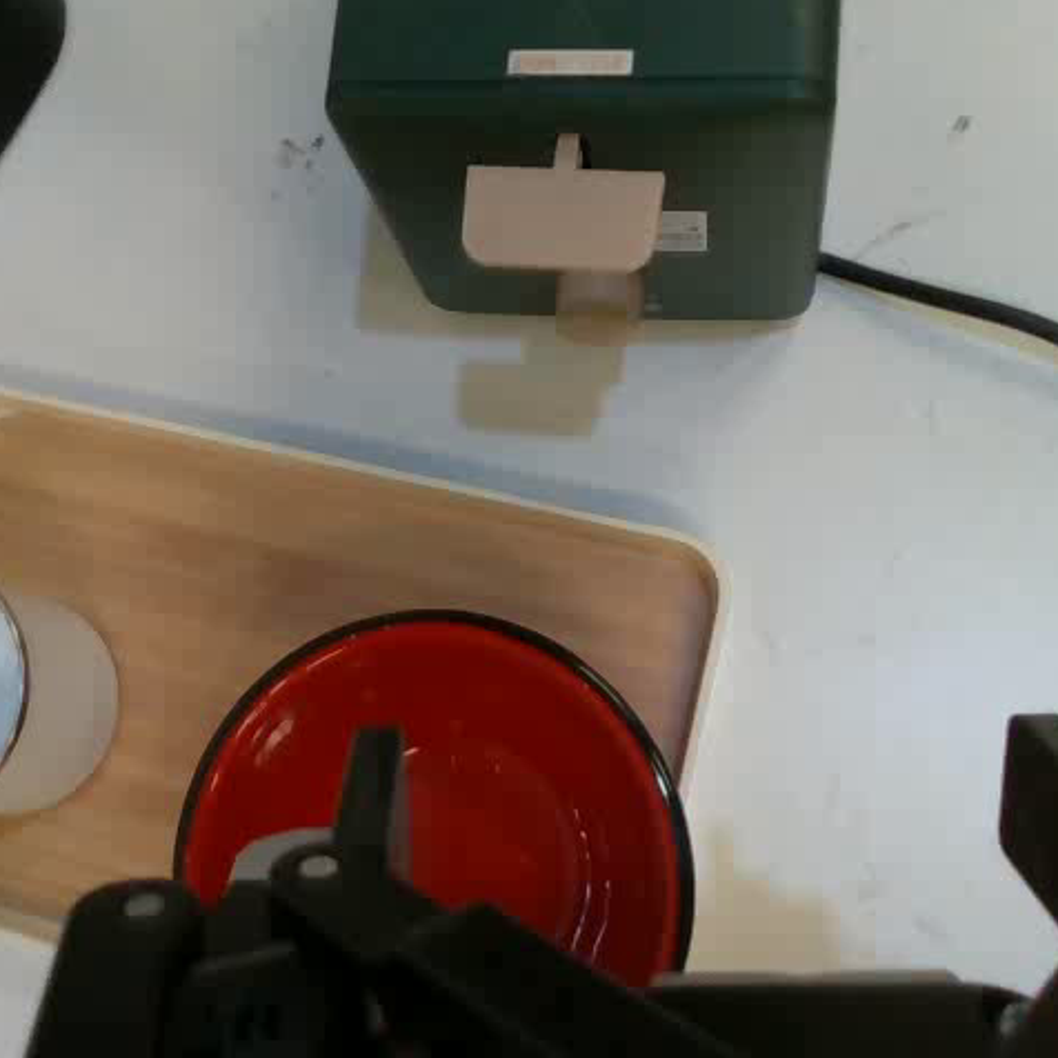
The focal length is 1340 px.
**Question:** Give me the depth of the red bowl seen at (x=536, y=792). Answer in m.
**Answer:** 0.434 metres

